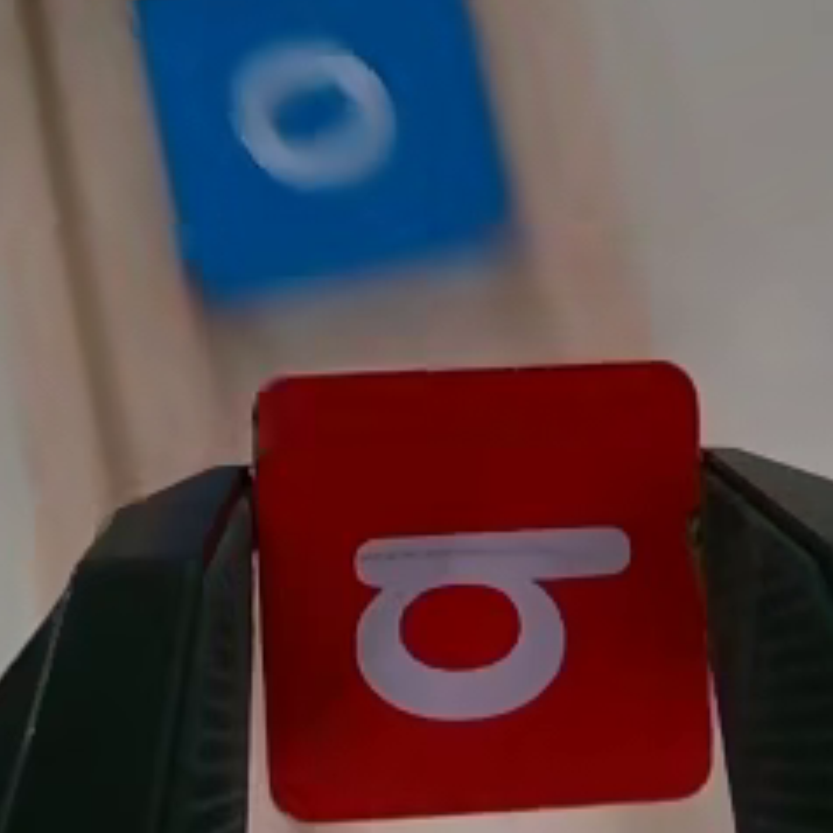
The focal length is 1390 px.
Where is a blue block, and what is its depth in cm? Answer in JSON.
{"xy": [313, 75], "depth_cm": 13.7}
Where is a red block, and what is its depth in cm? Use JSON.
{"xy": [484, 617], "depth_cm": 10.0}
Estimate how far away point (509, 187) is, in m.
0.139
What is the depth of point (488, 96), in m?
0.138
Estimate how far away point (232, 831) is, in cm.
8.1
